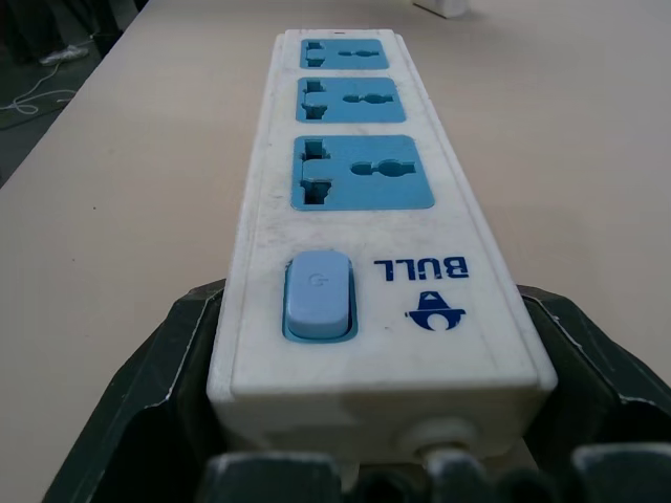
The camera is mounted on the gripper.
What depth would a depth sensor at the camera report for the spot at (421, 326), in cm?

Estimated at 7 cm.

Would you say the spot at (505, 294) lies more than 3 cm from where the camera is? Return a boolean.

True

Would you say the spot at (475, 364) or the spot at (414, 188) is farther from the camera?

My answer is the spot at (414, 188).

Distance of the spot at (262, 324) from the lens, in cm?

The spot at (262, 324) sits about 7 cm away.

Give the depth of the spot at (143, 358) relative to the camera. Use cm.

That's 6 cm.

